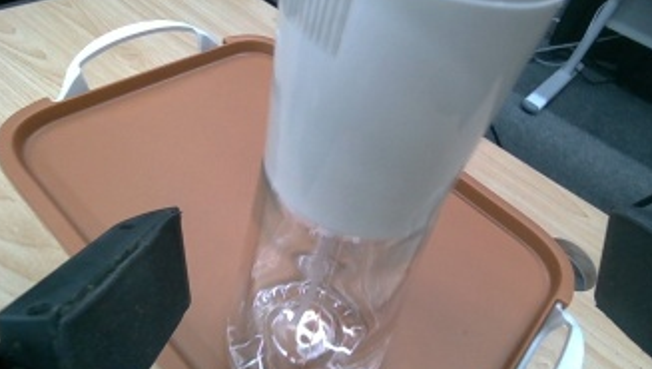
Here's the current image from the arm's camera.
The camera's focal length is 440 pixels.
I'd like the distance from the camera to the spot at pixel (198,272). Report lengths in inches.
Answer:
8
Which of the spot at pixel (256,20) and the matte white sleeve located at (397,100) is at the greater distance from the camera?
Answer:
spot at pixel (256,20)
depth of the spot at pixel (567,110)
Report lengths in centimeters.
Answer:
163
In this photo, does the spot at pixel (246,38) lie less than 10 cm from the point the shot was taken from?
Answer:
Nope.
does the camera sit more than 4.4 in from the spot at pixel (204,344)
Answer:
Yep.
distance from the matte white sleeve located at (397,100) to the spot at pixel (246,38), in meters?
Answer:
0.25
